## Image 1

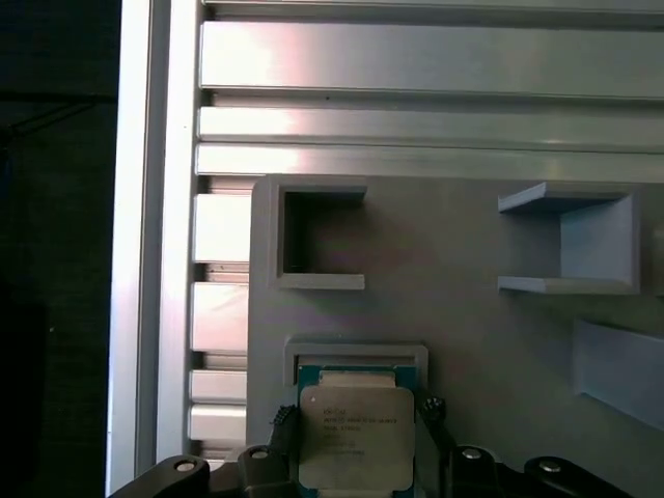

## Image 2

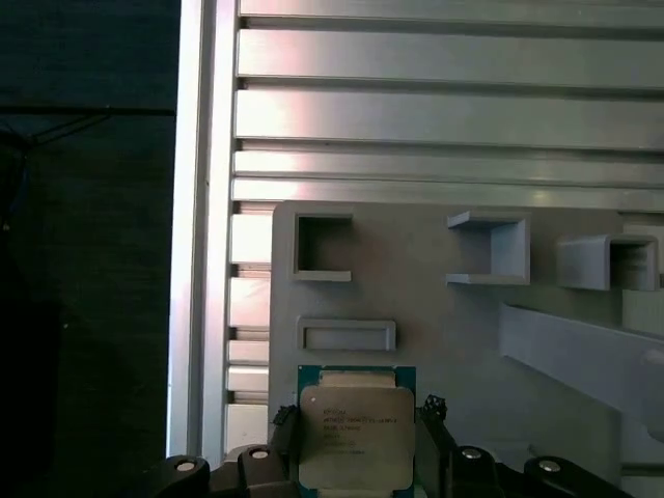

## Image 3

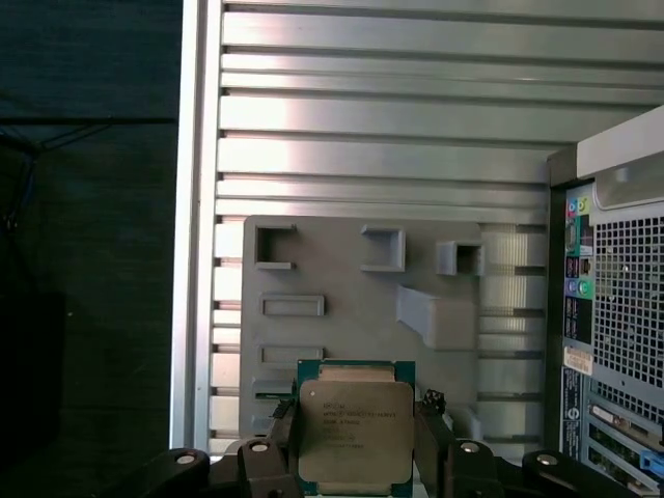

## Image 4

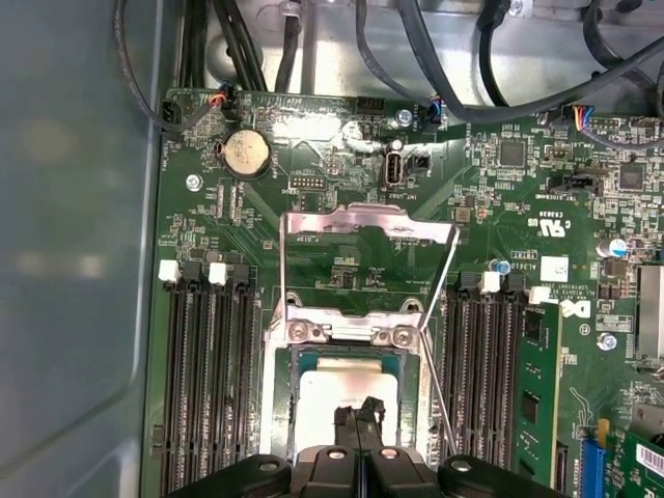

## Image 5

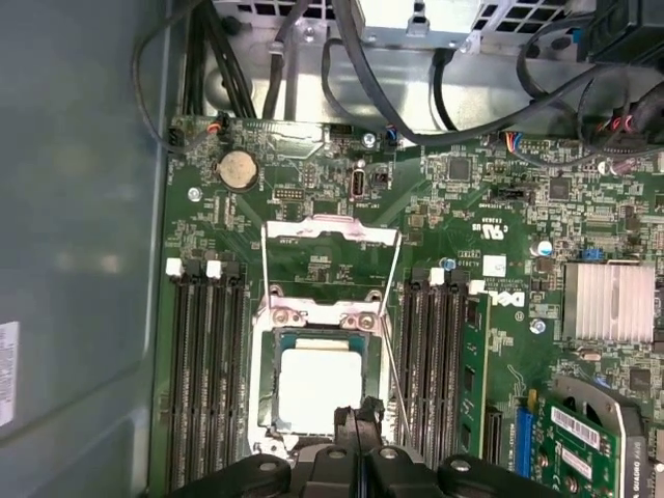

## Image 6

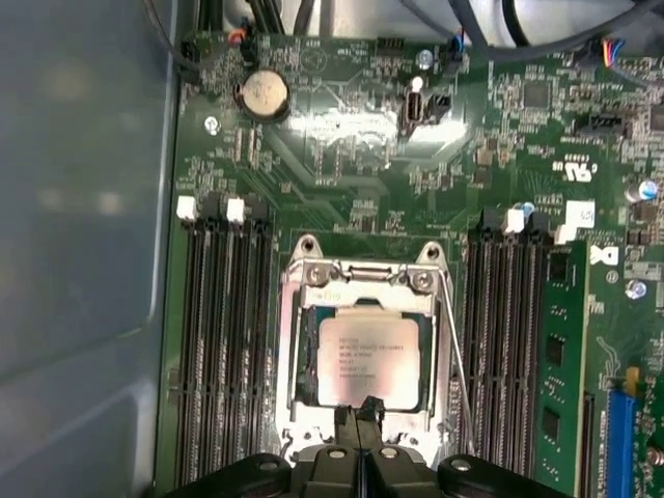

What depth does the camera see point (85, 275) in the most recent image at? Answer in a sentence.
The camera sees point (85, 275) in the most recent image at a depth of 13.0 centimeters.
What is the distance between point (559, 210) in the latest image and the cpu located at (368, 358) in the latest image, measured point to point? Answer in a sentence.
Between point (559, 210) in the latest image and the cpu located at (368, 358) in the latest image, the distance is 11.1 centimeters.
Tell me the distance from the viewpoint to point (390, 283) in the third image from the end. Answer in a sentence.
Point (390, 283) in the third image from the end has a depth from the camera of 19.0 centimeters.
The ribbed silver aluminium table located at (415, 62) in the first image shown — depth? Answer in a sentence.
Looking through the camera, the ribbed silver aluminium table located at (415, 62) in the first image shown is about 18.6 centimeters away.
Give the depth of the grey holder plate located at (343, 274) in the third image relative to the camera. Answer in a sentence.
Seen from the camera, the grey holder plate located at (343, 274) in the third image lies at a depth of 37.6 centimeters.
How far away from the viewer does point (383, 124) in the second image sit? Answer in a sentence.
The distance from the camera to point (383, 124) in the second image is 26.1 centimeters.
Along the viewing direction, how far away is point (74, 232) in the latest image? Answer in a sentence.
The distance between the lens and point (74, 232) in the latest image is 12.3 centimeters.
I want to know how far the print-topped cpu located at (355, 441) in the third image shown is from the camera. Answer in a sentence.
The print-topped cpu located at (355, 441) in the third image shown sits 15.3 centimeters from the camera.
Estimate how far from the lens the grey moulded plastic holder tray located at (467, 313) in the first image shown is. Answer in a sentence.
The grey moulded plastic holder tray located at (467, 313) in the first image shown lies at roughly 17.7 centimeters from the camera.
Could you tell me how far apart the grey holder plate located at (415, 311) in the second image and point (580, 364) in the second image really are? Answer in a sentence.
A straight line from the grey holder plate located at (415, 311) in the second image to point (580, 364) in the second image would be 9.7 centimeters long.
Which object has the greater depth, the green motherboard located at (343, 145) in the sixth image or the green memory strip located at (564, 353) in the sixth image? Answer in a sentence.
Between the green memory strip located at (564, 353) in the sixth image and the green motherboard located at (343, 145) in the sixth image, the one that lies farther from the camera is the green motherboard.
